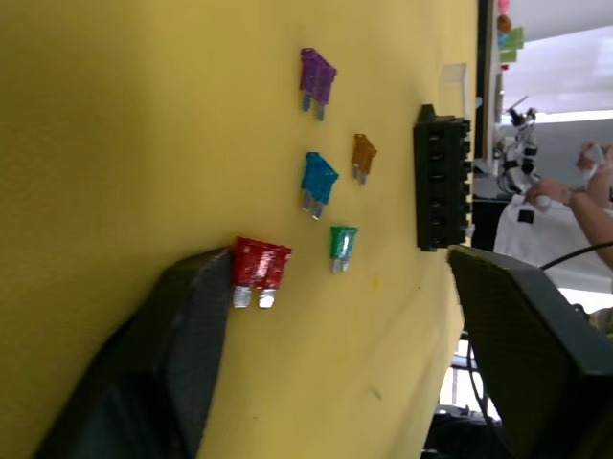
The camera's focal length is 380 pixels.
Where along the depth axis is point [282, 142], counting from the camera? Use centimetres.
I'd say 11.0 centimetres.
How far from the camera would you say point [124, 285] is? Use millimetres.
About 70 millimetres.
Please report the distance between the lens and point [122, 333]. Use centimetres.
The depth is 7.0 centimetres.
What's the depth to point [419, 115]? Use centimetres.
That's 26.4 centimetres.
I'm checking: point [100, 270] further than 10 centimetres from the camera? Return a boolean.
false
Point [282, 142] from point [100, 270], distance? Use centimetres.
Close to 6.2 centimetres.
